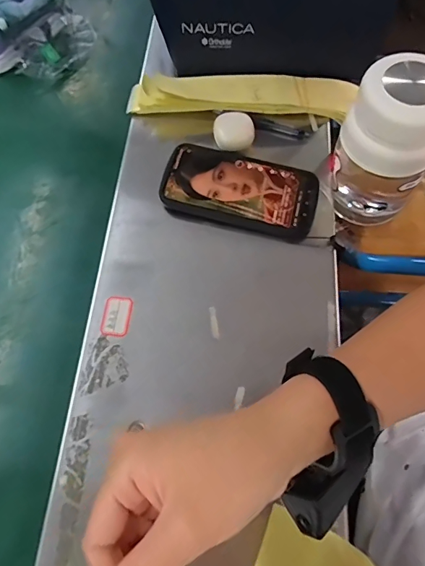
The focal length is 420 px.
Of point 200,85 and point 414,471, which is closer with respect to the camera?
point 414,471

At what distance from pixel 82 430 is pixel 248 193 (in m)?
0.276

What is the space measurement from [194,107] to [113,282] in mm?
228

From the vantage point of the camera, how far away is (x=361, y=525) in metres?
0.393

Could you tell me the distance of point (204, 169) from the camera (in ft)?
1.468

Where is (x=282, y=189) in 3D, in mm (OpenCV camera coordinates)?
(76, -102, 441)

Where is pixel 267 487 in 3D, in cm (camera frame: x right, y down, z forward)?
(2.8, 10.1, 21.8)

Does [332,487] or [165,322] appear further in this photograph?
[165,322]

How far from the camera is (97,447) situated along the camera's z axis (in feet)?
1.210

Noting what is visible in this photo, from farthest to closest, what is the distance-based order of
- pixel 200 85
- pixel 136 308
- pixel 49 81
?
1. pixel 49 81
2. pixel 200 85
3. pixel 136 308

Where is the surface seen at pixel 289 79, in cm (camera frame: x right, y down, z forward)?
(9.4, -24.9, 48.4)

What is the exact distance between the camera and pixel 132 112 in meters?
0.482

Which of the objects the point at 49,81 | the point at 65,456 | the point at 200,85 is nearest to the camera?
the point at 65,456

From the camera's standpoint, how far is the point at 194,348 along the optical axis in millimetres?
411

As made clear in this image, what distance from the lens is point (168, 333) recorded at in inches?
15.98

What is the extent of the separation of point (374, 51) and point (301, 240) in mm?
279

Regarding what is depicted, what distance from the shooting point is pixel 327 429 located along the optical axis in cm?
24.5

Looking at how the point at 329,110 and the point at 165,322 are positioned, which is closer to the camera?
the point at 165,322

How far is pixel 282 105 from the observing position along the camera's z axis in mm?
471

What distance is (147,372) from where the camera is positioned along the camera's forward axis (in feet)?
1.282

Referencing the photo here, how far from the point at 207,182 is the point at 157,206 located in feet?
0.200

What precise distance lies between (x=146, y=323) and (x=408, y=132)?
29.7 centimetres

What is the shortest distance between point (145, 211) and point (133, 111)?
0.135 metres
